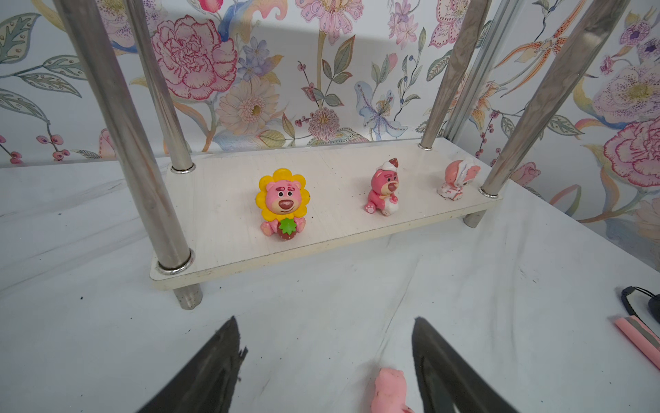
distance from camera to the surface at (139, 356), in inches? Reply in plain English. In camera coordinates, the surface at (139, 356) has a depth of 8.5 inches.
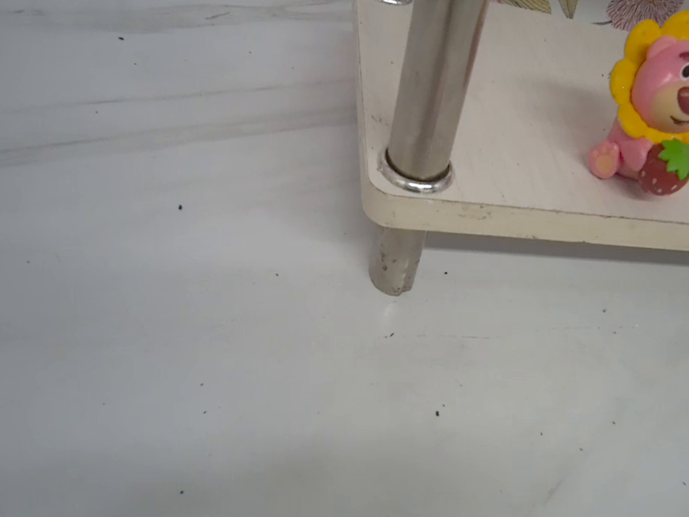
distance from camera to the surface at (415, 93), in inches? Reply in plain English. In camera coordinates, the surface at (415, 93) has a depth of 6.4 inches.
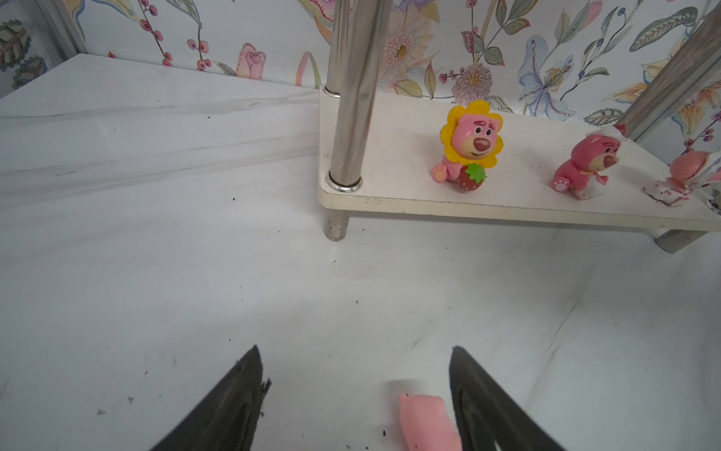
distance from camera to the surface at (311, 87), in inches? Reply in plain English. In camera coordinates, the surface at (311, 87) has a depth of 20.0 inches.
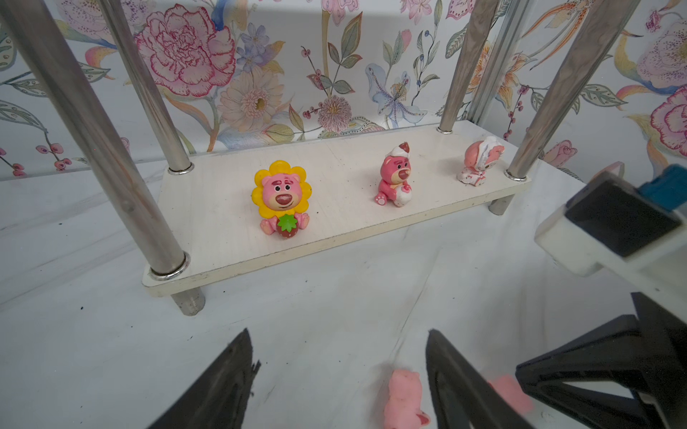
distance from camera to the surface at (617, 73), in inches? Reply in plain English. In camera coordinates, the surface at (617, 73) has a depth of 19.0 inches.
